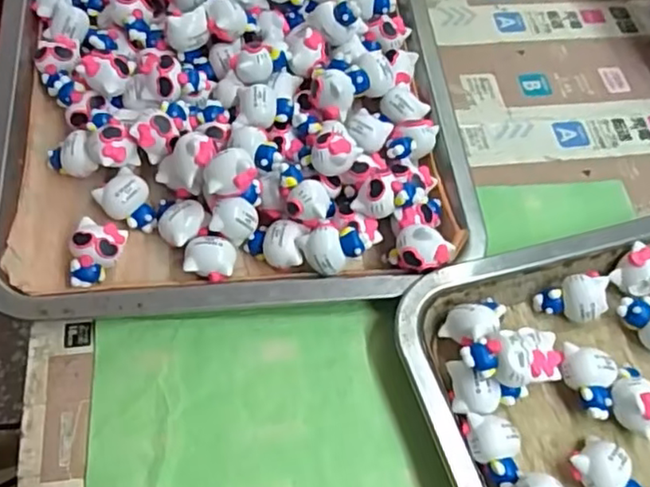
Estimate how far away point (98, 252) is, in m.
0.308
